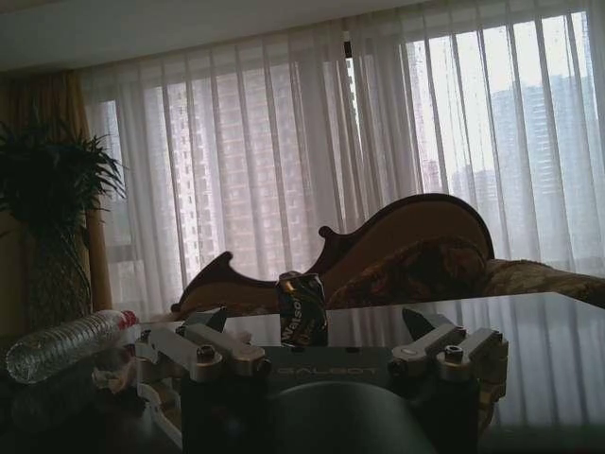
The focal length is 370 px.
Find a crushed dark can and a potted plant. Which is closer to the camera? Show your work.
Crushed dark can: pixel (301, 298), depth ≈ 43.5 cm
Potted plant: pixel (55, 170), depth ≈ 188.0 cm
Compare the depths: 43.5 < 188.0
Answer: crushed dark can
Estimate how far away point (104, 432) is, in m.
0.310
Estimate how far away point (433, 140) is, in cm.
240.9
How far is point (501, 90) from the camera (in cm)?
234.1
